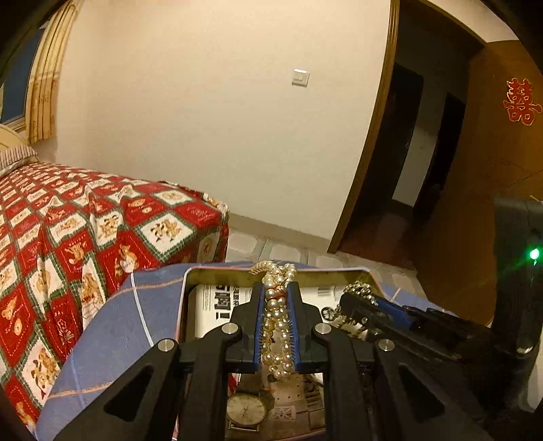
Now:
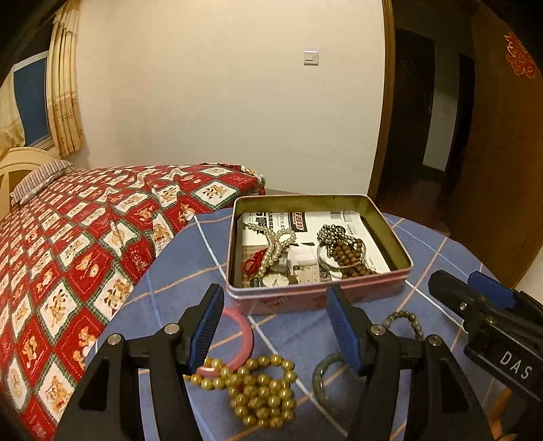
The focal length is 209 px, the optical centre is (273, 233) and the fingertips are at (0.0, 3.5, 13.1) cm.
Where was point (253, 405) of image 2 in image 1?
out of view
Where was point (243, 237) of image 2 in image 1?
[196, 324]
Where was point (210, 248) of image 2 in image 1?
[149, 334]
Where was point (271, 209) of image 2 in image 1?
[238, 282]
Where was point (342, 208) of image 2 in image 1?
[333, 283]
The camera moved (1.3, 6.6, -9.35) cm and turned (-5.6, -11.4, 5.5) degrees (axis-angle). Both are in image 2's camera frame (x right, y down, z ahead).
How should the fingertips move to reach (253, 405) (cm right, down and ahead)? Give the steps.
Same point in image 1: out of view, so can't triangulate
Estimated depth ≈ 11.7 cm
Right of the camera ≈ -1.5 cm
Down from the camera ≈ 12.9 cm
From the fingertips = (right, down, depth) - fingertips = (-1.5, 12.9, 11.7) - (0.0, 3.5, 13.1) = (-1.5, 9.4, -1.4) cm
Would the fingertips close on that exact spot? no
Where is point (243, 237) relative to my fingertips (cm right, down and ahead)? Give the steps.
Same point in image 1: (196, 324)
Lens distortion: too large to triangulate
Estimated depth ≈ 28.4 cm
Right of the camera = (x - centre x) * depth / focal length = (243 - 273) * 28.4 / 209 = -4.1 cm
Down from the camera = (y - centre y) * depth / focal length = (237 - 233) * 28.4 / 209 = 0.5 cm
From the fingertips = (right, down, depth) - fingertips = (-4.1, 0.5, 28.4) - (0.0, 3.5, 13.1) = (-4.1, -3.0, 15.3) cm
Would the fingertips close on that exact spot? no
